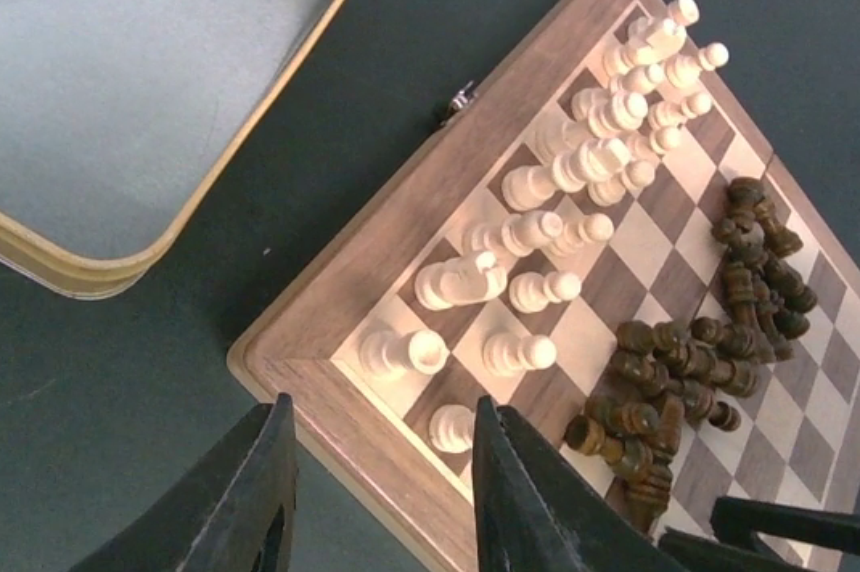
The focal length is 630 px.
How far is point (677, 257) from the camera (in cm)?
29.5
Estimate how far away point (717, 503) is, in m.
0.24
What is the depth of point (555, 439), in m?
0.24
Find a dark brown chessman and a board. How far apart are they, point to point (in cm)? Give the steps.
Dark brown chessman: pixel (629, 457), depth ≈ 23.7 cm
Board: pixel (801, 444), depth ≈ 30.9 cm
Gap across the image ≈ 11.7 cm
Depth gap = 30.9 − 23.7 = 7.2 cm
Distance = √(gap across the image² + depth gap²) = √(11.7² + 7.2²) = 13.7 cm
